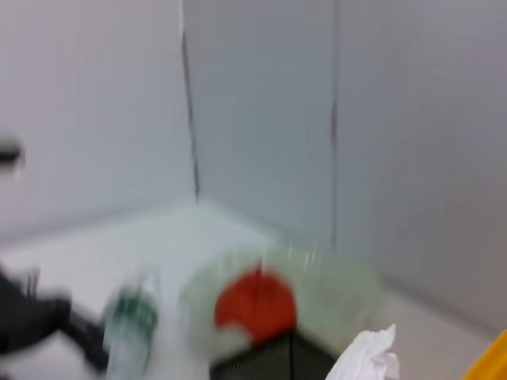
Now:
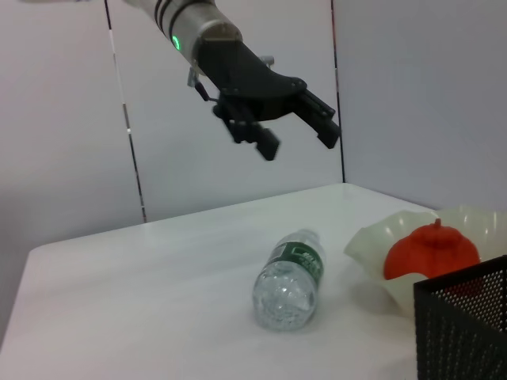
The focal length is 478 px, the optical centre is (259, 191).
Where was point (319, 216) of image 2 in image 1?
[167, 246]
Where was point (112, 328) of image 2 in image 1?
out of view
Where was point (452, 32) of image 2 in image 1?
[282, 82]
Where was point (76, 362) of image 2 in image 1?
out of view
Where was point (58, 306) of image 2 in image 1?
out of view
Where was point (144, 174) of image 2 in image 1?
out of view
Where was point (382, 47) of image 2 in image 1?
[225, 84]
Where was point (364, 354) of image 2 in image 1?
out of view
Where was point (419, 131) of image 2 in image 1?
[258, 165]
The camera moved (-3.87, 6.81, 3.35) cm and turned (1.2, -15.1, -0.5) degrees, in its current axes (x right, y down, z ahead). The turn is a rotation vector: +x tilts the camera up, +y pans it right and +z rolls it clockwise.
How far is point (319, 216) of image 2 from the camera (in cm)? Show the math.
Match in image 1: (167, 246)
Lens distortion: small
Corrected for the turn = (167, 246) rotated by (-1.2, 15.1, 0.5) degrees = (294, 255)
Parallax in y = 255 - 216 = 39 px
Pixels from centre = 255 - 191 = 64 px
Depth = (focal length * move down - pixels from centre * move ahead) / parallax = (478 * 6.81 - 64 * 3.35) / 39 = (3255.18 - 214.4) / 39 = 3040.78 / 39 = 78.0 cm
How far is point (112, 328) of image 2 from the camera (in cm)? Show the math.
Match in image 1: out of view, so can't triangulate
Estimated depth ~ 49.5 cm
